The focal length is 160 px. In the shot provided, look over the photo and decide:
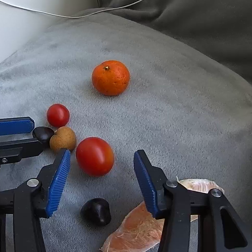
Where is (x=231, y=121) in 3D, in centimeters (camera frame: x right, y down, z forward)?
(11.9, -0.1, 14.7)

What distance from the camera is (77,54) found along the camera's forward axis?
0.211m

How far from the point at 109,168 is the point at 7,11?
0.337m

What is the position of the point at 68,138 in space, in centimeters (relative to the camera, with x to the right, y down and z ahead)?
(-5.1, 1.2, 13.5)

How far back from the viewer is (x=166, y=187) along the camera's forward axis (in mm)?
79

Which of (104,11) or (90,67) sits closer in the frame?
(90,67)

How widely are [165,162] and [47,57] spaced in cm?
22.9

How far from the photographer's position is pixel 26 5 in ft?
0.666

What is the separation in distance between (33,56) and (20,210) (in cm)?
26.6

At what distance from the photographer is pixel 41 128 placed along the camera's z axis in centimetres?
14.4

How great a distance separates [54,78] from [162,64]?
0.477 feet

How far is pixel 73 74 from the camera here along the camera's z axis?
0.193 meters

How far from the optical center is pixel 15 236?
3.7 cm

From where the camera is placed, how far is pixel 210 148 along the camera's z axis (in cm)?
13.7

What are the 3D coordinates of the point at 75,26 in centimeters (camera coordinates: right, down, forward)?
(-9.6, -19.9, 25.9)

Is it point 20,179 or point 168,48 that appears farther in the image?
point 168,48

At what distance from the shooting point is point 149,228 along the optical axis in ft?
0.304

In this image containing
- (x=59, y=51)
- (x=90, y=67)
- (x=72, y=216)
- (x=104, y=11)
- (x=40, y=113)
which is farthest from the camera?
(x=104, y=11)

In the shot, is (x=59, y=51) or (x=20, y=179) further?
(x=59, y=51)

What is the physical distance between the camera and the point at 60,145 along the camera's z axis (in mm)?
132

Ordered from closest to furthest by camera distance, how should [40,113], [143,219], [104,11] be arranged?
1. [143,219]
2. [40,113]
3. [104,11]

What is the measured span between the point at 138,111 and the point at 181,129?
4.8cm

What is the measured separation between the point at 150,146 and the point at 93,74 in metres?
0.096
